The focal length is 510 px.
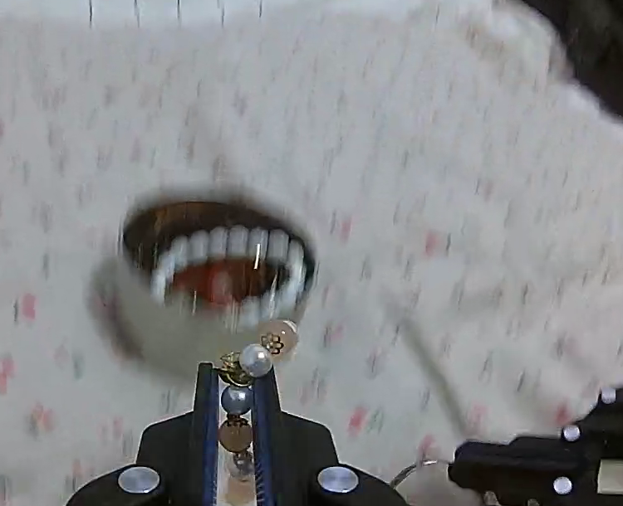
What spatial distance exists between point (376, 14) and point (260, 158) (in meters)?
0.42

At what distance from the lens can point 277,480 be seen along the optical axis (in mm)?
85

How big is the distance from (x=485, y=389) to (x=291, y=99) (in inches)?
11.79

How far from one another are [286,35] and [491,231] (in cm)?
31.9

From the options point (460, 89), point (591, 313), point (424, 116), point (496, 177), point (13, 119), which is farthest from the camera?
point (460, 89)

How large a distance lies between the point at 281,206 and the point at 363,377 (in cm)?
12.9

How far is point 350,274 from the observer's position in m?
0.31

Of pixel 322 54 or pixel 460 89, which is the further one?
pixel 460 89

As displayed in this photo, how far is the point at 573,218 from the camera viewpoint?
0.44m

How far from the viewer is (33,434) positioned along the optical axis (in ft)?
0.57

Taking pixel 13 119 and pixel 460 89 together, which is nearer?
pixel 13 119

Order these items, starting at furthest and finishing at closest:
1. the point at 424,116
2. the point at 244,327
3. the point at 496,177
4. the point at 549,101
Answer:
the point at 549,101 → the point at 424,116 → the point at 496,177 → the point at 244,327

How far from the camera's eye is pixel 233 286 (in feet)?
0.80

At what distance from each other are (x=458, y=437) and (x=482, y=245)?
146 millimetres

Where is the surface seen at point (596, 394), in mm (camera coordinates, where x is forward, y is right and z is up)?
(279, 183, -87)

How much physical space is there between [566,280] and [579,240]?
2.50 inches

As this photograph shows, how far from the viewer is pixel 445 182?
405 mm

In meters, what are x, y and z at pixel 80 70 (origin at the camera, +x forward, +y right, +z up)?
(0.381, -0.190, 0.157)

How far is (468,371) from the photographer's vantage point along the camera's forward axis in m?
0.27

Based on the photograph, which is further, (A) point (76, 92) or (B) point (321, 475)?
(A) point (76, 92)

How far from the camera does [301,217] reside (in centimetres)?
32.8

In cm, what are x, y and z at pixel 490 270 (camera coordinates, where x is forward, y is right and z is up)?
(33.0, 12.1, -1.1)

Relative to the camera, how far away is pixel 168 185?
0.32m
